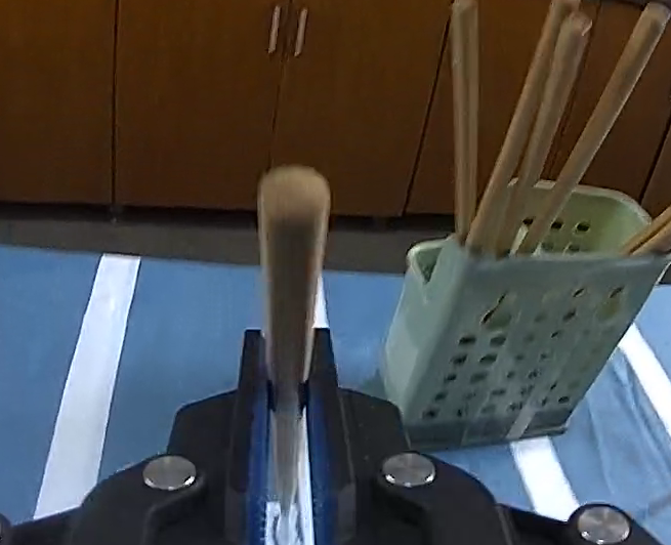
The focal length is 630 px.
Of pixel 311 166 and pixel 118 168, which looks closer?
pixel 118 168

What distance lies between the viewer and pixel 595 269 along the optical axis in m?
0.286

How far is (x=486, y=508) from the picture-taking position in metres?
0.076

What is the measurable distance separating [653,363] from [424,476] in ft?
1.451

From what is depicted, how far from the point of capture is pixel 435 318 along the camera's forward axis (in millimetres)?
292

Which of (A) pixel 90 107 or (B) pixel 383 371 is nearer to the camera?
(B) pixel 383 371

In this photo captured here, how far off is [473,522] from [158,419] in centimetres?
29.1

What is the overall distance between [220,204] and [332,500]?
5.000 feet

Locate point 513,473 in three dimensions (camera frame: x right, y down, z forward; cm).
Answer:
(10.5, 12.0, 34.9)

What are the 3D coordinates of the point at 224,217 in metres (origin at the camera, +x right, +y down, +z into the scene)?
(-0.290, -0.142, 1.630)

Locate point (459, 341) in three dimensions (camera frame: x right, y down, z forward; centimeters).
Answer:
(6.0, 3.4, 30.3)

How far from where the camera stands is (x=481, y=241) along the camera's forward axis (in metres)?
0.259

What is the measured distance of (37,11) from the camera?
3.812 feet

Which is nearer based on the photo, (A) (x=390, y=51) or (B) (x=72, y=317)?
(B) (x=72, y=317)

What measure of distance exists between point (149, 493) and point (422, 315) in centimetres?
23.7

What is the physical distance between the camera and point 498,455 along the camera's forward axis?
0.360 m

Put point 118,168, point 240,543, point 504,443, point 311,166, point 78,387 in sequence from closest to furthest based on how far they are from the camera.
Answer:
point 240,543 < point 78,387 < point 504,443 < point 118,168 < point 311,166

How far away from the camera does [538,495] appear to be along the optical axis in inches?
13.31

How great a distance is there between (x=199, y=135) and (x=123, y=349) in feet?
3.747

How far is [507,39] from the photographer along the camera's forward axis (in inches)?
56.25

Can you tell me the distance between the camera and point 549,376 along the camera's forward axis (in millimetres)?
339

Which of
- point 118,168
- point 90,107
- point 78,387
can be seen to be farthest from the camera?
point 118,168

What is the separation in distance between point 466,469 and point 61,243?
4.317 feet
